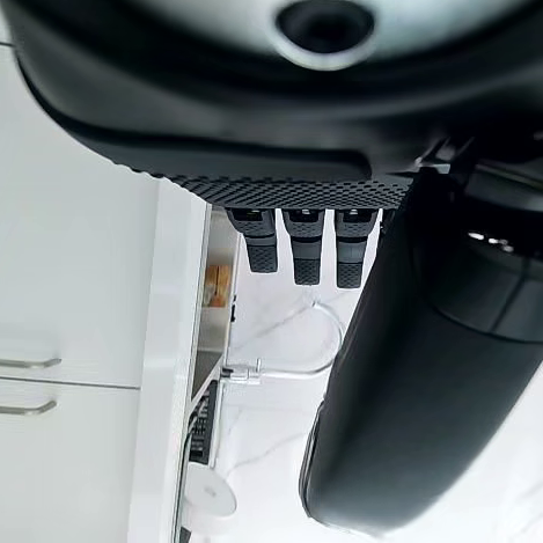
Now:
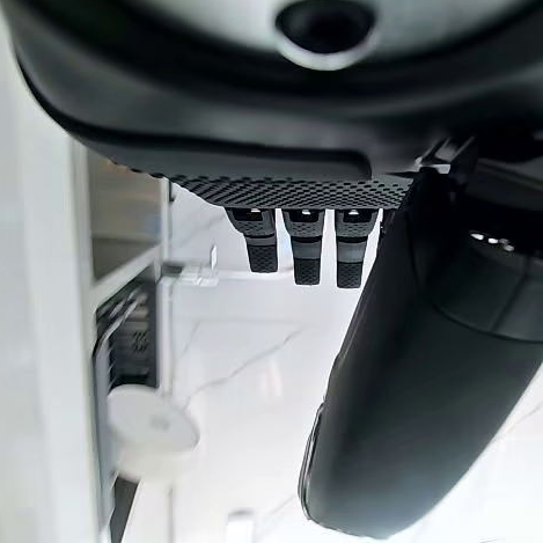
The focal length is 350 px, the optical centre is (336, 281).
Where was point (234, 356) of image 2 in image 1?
[267, 439]
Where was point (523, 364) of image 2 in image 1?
on the gripper
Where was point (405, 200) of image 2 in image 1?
on the gripper
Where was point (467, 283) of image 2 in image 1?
on the gripper
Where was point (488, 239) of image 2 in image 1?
on the gripper
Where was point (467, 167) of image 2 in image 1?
on the gripper
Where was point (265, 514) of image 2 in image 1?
out of view
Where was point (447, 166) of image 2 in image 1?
on the gripper
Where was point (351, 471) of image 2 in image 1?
on the gripper
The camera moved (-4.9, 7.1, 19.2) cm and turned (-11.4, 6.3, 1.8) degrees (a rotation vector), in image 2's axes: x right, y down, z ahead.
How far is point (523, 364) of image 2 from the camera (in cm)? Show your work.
Same point in image 1: it moves with the camera, so can't triangulate
Depth ≈ 7.1 cm
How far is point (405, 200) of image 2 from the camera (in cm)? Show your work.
Same point in image 1: it moves with the camera, so can't triangulate
Depth ≈ 7.4 cm
